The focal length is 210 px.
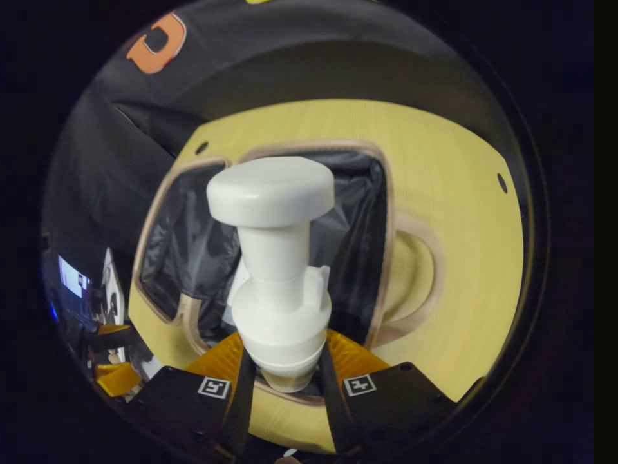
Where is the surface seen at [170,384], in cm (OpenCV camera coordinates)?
(-5.7, 7.3, 5.1)

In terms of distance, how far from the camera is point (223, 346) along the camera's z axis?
97 mm

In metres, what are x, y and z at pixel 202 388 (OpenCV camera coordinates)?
(-0.042, 0.073, 0.055)

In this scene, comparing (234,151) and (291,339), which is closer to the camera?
(291,339)

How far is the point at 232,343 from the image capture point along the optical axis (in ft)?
0.332

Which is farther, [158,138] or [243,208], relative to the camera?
[158,138]

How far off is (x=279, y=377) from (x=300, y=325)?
0.201ft

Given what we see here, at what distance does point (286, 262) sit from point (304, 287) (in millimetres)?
22

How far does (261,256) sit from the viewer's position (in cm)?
6.3

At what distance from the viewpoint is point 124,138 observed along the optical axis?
15.79 inches

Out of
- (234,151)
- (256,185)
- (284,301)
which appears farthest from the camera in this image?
(234,151)

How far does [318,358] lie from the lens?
3.95 inches

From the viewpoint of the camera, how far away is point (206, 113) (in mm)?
486

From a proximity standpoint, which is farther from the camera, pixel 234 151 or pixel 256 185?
pixel 234 151

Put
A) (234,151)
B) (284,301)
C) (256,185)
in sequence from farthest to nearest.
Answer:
(234,151), (284,301), (256,185)

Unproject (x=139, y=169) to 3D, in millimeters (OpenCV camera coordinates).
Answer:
(-592, -282, 548)

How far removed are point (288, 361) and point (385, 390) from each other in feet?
0.164

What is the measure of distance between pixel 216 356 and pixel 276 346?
0.141ft

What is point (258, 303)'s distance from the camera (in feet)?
0.262

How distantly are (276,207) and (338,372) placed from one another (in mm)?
92

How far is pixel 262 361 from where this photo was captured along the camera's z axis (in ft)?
0.280

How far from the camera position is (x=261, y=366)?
91mm
